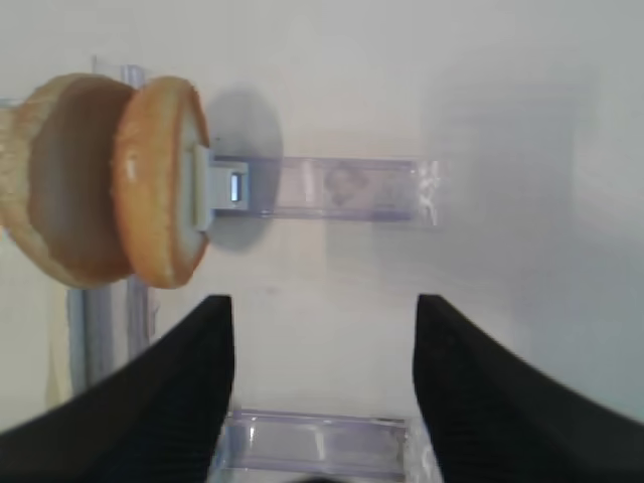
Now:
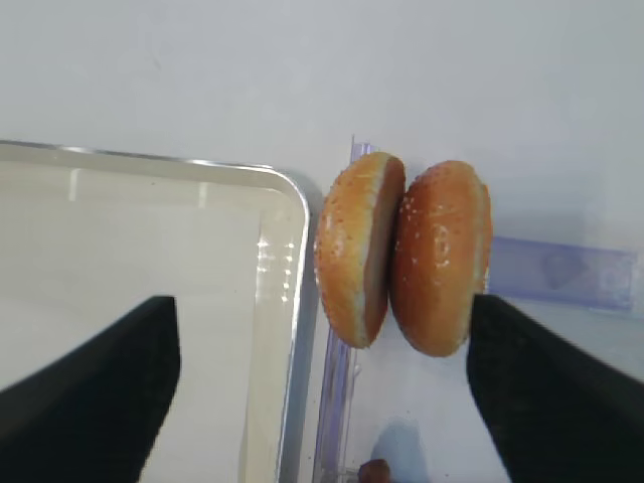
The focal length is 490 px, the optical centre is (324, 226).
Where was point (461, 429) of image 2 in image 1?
[261, 353]
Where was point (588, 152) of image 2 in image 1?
[361, 56]
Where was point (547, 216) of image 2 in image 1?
[326, 130]
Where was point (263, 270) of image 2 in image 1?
hidden
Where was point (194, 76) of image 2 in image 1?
out of view
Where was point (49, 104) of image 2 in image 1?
out of view
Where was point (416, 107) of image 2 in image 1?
[181, 19]
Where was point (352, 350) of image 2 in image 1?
[148, 289]
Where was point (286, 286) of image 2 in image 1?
hidden
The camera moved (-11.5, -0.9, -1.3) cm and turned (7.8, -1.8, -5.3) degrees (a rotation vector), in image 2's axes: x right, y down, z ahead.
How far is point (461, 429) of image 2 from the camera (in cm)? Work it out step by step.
Same point in image 1: (261, 353)
Lens distortion: small
With the camera's turn undone = (261, 353) rotated by (-7.8, 1.8, 5.3) degrees = (259, 420)
Disparity in x = 259 - 461 = -202 px
Pixels from centre = 259 - 324 = -65 px
Depth = (focal length × move right - pixels from centre × move ahead) / disparity = (490 × (-11.5) - (-65) × (-1.3)) / (-202) = (-5635 - 84.5) / (-202) = -5719.5 / (-202) = 28.3 cm
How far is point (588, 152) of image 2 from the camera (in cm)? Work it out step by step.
Same point in image 1: (361, 56)
Lens distortion: small
With the camera's turn undone = (361, 56) rotated by (-7.8, 1.8, 5.3) degrees = (387, 132)
Disparity in x = 387 - 588 = -201 px
Pixels from centre = 387 - 324 = 63 px
Depth = (focal length × move right - pixels from centre × move ahead) / disparity = (490 × (-11.5) - 63 × (-1.3)) / (-201) = (-5635 - (-81.9)) / (-201) = -5553.1 / (-201) = 27.6 cm
